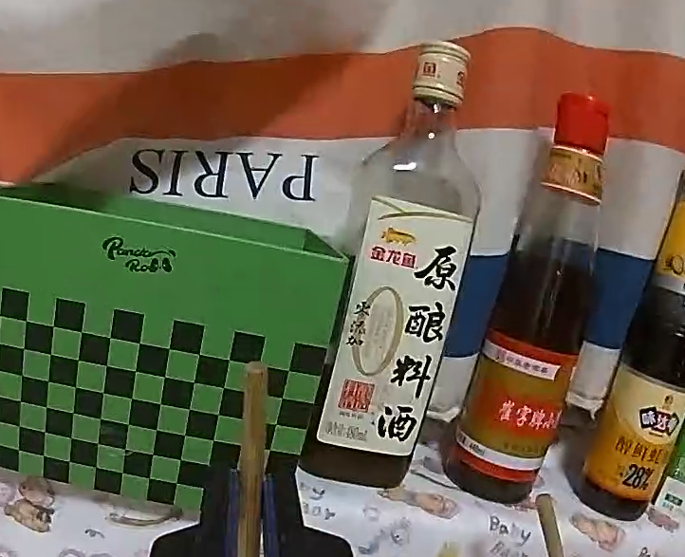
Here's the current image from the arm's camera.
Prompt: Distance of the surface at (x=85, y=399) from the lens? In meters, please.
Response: Its depth is about 0.239 meters.

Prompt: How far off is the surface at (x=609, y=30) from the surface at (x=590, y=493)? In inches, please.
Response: 12.8 inches

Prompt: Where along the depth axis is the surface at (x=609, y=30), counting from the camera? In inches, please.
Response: The surface at (x=609, y=30) sits about 14.2 inches away.

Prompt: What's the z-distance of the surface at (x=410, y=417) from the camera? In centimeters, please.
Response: 32.6 centimeters from the camera.

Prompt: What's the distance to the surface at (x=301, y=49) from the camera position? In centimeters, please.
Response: Roughly 34.6 centimeters from the viewpoint.

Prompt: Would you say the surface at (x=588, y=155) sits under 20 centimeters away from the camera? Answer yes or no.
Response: no

